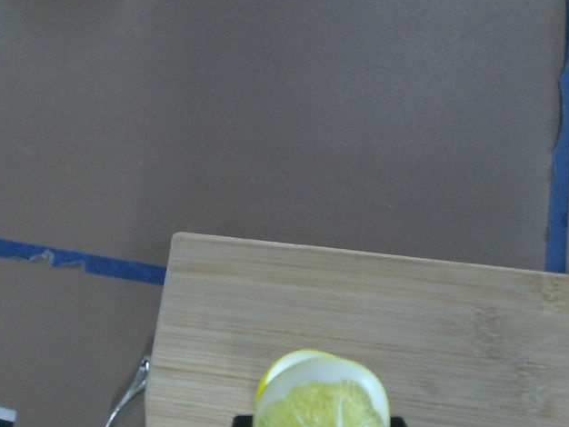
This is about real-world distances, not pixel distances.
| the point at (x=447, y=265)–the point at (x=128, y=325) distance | 0.168 meters |
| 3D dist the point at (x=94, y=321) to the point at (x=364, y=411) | 0.161 meters |
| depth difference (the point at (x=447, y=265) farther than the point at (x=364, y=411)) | 0.079 meters |
